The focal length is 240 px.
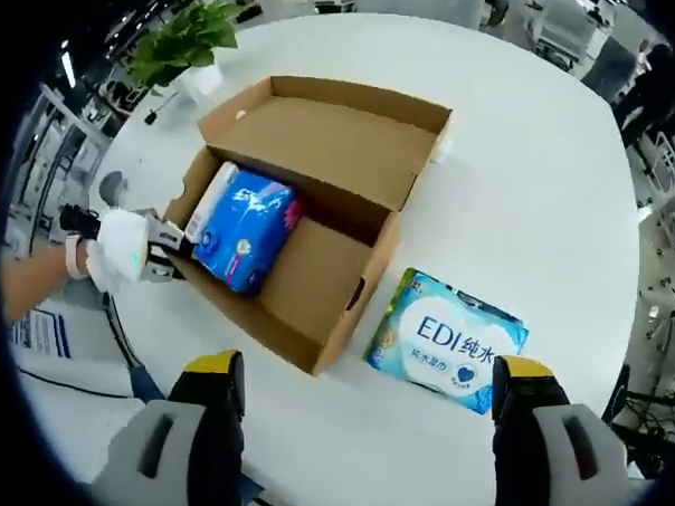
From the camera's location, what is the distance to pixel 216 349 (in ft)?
0.969

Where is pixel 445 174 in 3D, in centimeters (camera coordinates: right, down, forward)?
(14.4, -10.7, 28.3)

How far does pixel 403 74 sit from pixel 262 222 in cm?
39.4

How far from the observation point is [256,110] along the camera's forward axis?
31.0 centimetres

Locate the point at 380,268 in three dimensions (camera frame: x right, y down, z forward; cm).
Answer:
(4.3, 1.6, 23.5)

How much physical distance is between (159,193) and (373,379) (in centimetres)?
57.5

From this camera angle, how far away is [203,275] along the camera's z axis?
273mm

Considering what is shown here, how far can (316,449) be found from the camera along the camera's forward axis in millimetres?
227

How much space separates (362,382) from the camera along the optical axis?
0.796 feet

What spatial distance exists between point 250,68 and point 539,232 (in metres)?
0.777

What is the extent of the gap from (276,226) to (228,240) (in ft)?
0.201

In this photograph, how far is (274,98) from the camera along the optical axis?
0.321 m

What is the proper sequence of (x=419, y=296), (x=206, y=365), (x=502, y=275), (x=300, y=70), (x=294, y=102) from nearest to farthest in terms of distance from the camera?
(x=206, y=365), (x=419, y=296), (x=502, y=275), (x=294, y=102), (x=300, y=70)

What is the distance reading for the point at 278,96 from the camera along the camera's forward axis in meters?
0.322

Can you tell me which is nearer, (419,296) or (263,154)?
(419,296)

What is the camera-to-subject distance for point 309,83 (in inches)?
11.15

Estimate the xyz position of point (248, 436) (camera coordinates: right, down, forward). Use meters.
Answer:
(-0.136, 0.265, 0.248)

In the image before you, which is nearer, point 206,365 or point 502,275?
point 206,365

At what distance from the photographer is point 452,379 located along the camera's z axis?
16.5 centimetres

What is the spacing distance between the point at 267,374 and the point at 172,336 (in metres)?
0.204

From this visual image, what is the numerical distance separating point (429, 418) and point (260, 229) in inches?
11.64

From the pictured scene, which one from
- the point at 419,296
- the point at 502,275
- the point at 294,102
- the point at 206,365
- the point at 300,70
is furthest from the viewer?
the point at 300,70

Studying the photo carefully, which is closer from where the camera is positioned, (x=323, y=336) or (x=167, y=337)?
(x=323, y=336)
